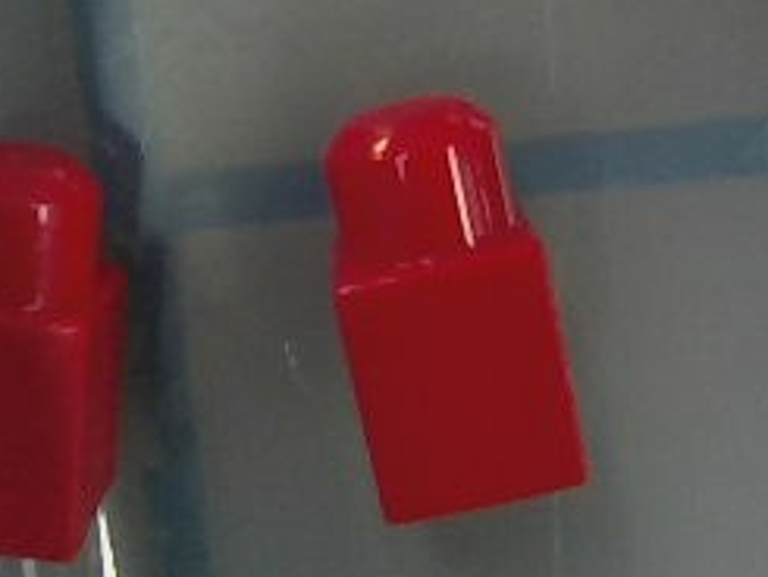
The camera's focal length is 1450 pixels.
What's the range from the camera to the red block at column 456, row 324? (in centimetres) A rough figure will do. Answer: Maybe 20 centimetres.
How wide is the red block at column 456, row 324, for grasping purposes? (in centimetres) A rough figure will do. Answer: 3 centimetres wide.
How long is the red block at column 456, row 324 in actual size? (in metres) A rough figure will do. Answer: Looks like 0.06 metres.
